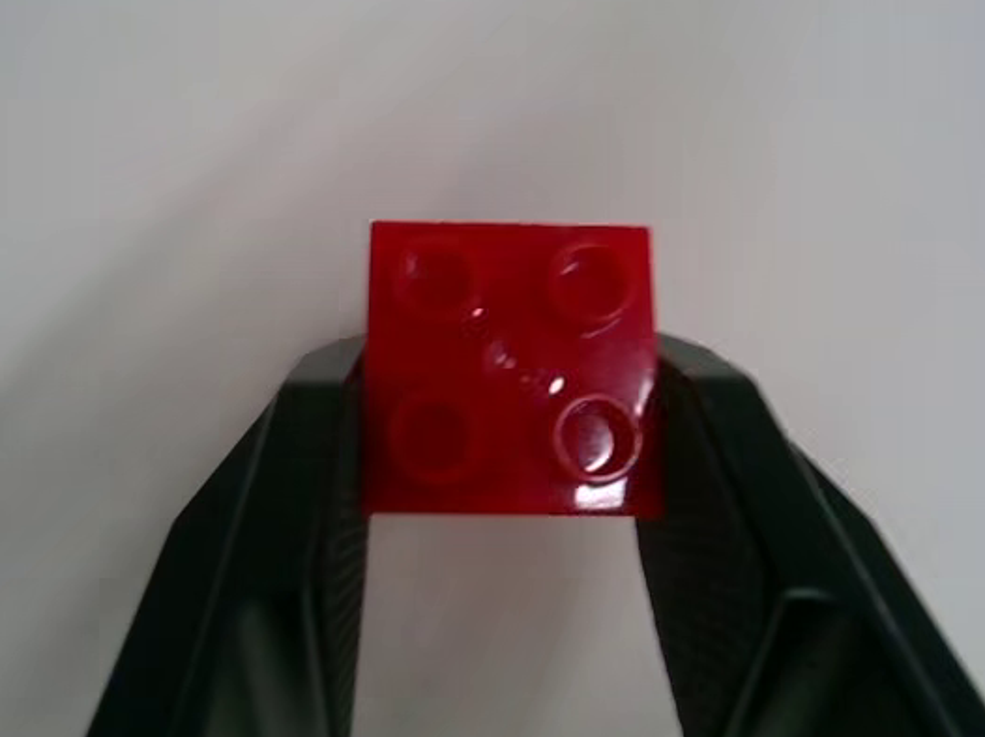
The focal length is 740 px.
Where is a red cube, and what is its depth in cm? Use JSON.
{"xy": [510, 365], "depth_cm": 7.9}
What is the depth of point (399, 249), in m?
0.081
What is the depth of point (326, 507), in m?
0.063
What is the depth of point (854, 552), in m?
0.061
